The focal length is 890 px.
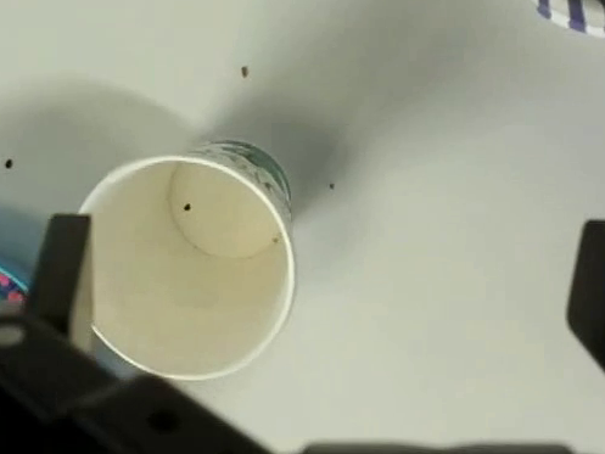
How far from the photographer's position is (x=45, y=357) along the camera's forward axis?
4.28 inches

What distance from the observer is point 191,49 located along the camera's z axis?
1.400 ft

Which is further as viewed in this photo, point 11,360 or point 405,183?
point 405,183

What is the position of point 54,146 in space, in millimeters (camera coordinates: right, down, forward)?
(-128, -41, 448)

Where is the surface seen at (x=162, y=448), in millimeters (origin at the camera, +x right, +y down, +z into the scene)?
(-14, 22, 88)

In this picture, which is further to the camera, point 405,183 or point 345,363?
point 345,363

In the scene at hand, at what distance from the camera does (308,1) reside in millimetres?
415

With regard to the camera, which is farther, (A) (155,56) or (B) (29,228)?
(B) (29,228)

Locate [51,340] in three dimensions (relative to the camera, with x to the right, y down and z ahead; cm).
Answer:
(-3.2, 1.5, 11.2)

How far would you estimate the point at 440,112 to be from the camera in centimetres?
42.5

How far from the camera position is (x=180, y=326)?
396 mm

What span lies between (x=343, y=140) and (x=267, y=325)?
0.112 metres

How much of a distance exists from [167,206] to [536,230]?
176mm

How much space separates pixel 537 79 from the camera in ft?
1.369

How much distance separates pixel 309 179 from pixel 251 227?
0.038 metres

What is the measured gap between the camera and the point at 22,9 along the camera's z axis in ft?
1.403

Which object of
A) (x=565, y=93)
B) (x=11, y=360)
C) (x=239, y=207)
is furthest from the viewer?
(x=239, y=207)

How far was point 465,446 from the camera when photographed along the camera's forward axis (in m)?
0.472

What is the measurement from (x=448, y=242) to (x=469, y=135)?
0.053 m

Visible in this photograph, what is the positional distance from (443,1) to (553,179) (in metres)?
0.095

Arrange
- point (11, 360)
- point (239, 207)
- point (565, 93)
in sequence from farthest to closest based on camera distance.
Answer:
1. point (239, 207)
2. point (565, 93)
3. point (11, 360)

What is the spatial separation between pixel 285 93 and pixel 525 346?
16.6 centimetres

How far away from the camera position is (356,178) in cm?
43.8
